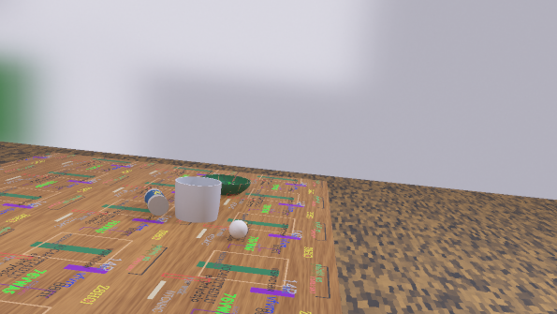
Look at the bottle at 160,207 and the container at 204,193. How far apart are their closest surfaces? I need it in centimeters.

1.3 cm

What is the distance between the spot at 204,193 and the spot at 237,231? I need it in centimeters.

14.1 cm

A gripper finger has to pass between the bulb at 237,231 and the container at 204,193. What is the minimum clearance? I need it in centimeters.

9.3 cm

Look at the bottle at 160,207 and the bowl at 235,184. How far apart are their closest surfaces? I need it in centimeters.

18.2 cm

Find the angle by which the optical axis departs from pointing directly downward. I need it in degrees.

82 deg

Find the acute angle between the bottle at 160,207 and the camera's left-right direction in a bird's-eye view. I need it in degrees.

68 deg

